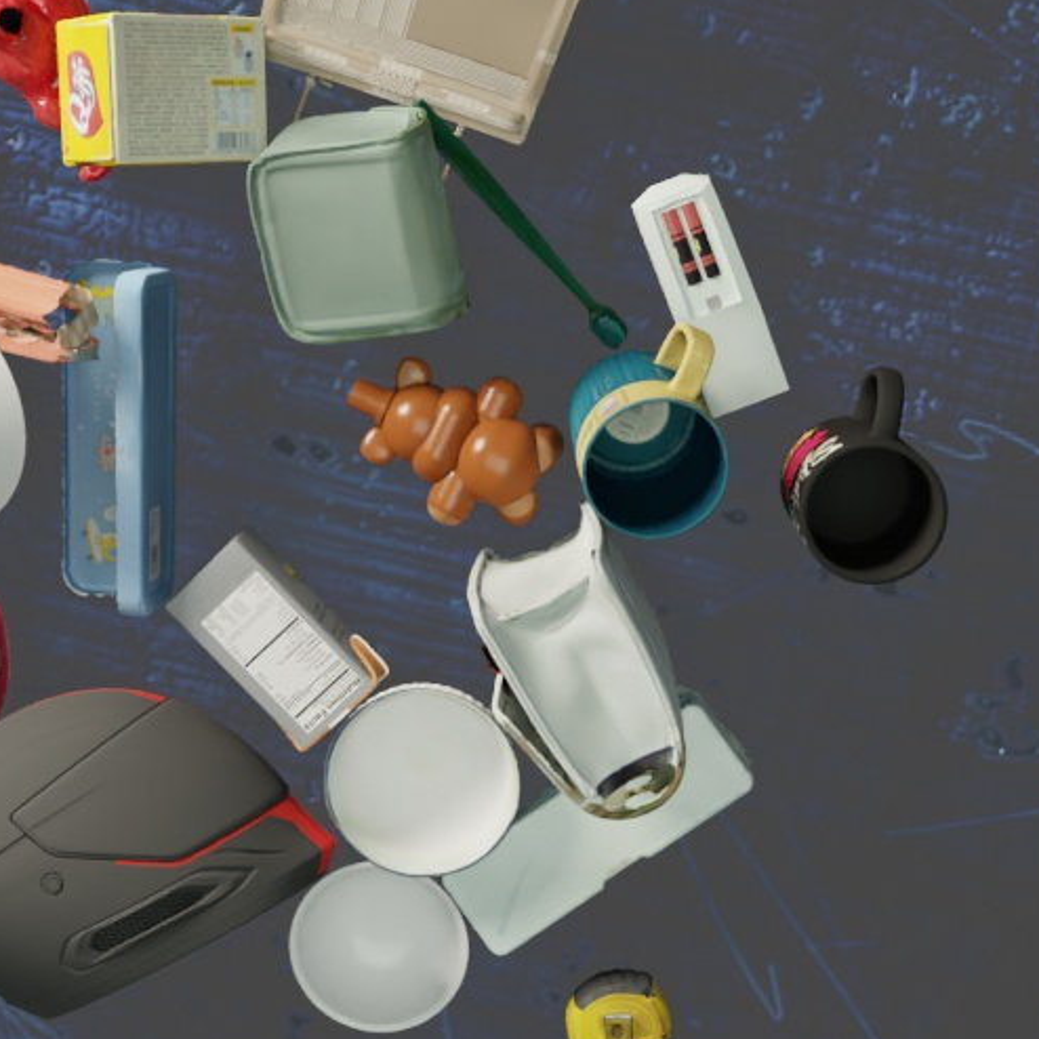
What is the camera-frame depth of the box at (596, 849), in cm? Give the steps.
Edge pixels: (470, 927), (730, 734)
Actual span across the view ~ 19.9 cm
Span in the image = sqrt((730 - 470)**2 + (927 - 734)**2) = 324 px
Focal length ~ 1930 px
Distance from the camera = focal length * actual span / span in the image = 1930 * 19.9 / 324 = 118.5 cm
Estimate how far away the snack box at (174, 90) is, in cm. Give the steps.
Edge pixels: (56, 87), (266, 87)
Actual span across the view ~ 12.0 cm
Span in the image = 266 - 56 = 210 px
Distance from the camera = focal length * actual span / span in the image = 1930 * 12.0 / 210 = 110.3 cm
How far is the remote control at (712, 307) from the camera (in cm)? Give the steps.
Edge pixels: (666, 179), (753, 405)
Actual span across the view ~ 14.3 cm
Span in the image = sqrt((753 - 666)**2 + (405 - 179)**2) = 242 px
Distance from the camera = focal length * actual span / span in the image = 1930 * 14.3 / 242 = 114.0 cm
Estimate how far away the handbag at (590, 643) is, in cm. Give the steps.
Edge pixels: (519, 556), (644, 815)
Actual span across the view ~ 16.3 cm
Span in the image = sqrt((644 - 519)**2 + (815 - 556)**2) = 288 px
Distance from the camera = focal length * actual span / span in the image = 1930 * 16.3 / 288 = 109.2 cm
